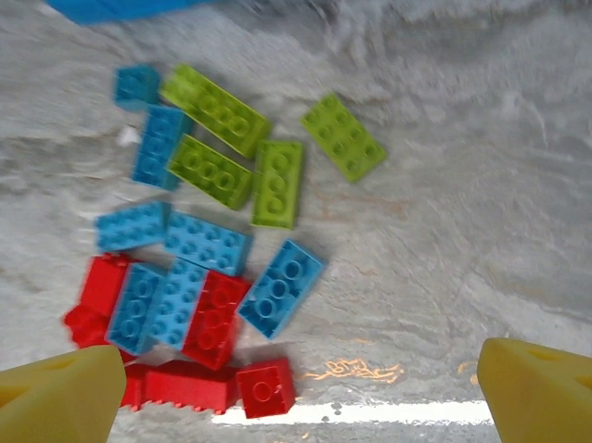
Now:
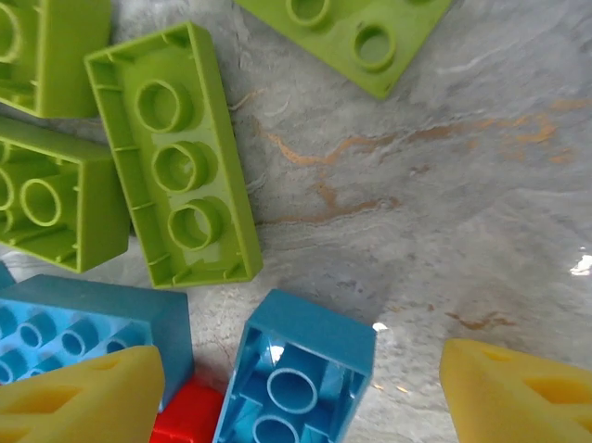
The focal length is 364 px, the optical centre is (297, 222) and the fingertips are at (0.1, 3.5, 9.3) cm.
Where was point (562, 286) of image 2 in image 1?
[396, 263]
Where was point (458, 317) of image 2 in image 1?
[359, 268]
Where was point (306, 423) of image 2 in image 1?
[292, 286]
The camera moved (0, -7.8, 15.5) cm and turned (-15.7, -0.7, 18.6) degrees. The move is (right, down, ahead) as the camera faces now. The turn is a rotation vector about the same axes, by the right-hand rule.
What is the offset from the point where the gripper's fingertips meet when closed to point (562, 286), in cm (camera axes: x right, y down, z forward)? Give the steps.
Match in image 1: (396, 263)
Lens distortion: small
Without the rotation = (396, 263) rotated by (15.7, 0.7, -18.6) degrees = (394, 129)
Parallax in x = 394 − 562 = -168 px
Pixels from centre = 394 − 297 = 97 px
Depth = (focal length × move right − pixels from centre × move ahead) / parallax = (364 × 0 − 97 × 15.5) / (-168) = (0 − 1503.5) / (-168) = -1503.5 / (-168) = 8.9 cm
Right of the camera = (x − centre x) × depth / focal length = (562 − 297) × 8.9 / 364 = 6.5 cm
Down from the camera = (y − centre y) × depth / focal length = (286 − 222) × 8.9 / 364 = 1.6 cm
Offset = (right, down, depth) − fingertips = (6.5, 1.6, 8.9) − (0.1, 3.5, 9.3) = (6.4, -1.9, -0.4) cm
Is that point where the fingertips would close? no
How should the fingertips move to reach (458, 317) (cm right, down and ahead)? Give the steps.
Match in image 1: (359, 268)
Lens distortion: small
Without the rotation = (359, 268) rotated by (15.7, 0.7, -18.6) degrees = (360, 146)
Parallax in y = 146 − 317 = -171 px
Pixels from centre = 146 − 222 = -76 px
Depth = (focal length × move down − pixels from centre × move ahead) / parallax = (364 × (-7.8) − (-76) × 15.5) / (-171) = (-2839.2 − (-1178)) / (-171) = -1661.2 / (-171) = 9.7 cm
Right of the camera = (x − centre x) × depth / focal length = (458 − 297) × 9.7 / 364 = 4.3 cm
Down from the camera = (y − centre y) × depth / focal length = (317 − 222) × 9.7 / 364 = 2.5 cm
Offset = (right, down, depth) − fingertips = (4.3, 2.5, 9.7) − (0.1, 3.5, 9.3) = (4.2, -1.0, 0.4) cm
Is that point where the fingertips would close? maybe
